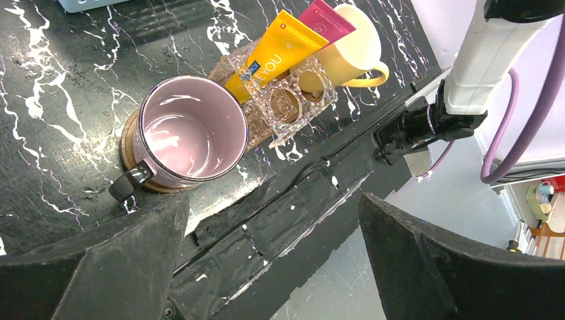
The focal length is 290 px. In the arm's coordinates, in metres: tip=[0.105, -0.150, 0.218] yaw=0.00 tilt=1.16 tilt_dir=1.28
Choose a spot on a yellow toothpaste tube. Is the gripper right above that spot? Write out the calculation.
Yellow toothpaste tube: at (289, 43)
Where the gripper would land: (174, 209)
Gap right in the image ~ 0.045 m
Gap up in the image ~ 0.130 m
Image right, in the arm's axes = (cos(yaw), sin(yaw)) = (cos(0.00), sin(0.00)) = (1.000, 0.000)
Image up, in the arm's axes = (-sin(yaw), cos(yaw)) = (0.000, 1.000)
Move = gap right * image right + gap up * image up = 0.045 * (1.000, 0.000) + 0.130 * (0.000, 1.000) = (0.045, 0.130) m
Target = tip + move = (0.105, -0.150) + (0.045, 0.130) = (0.150, -0.020) m
Length of the move = sqrt(0.045**2 + 0.130**2) = 0.138 m
Lined up (within 0.02 m)? 0.138 >= 0.02, so no
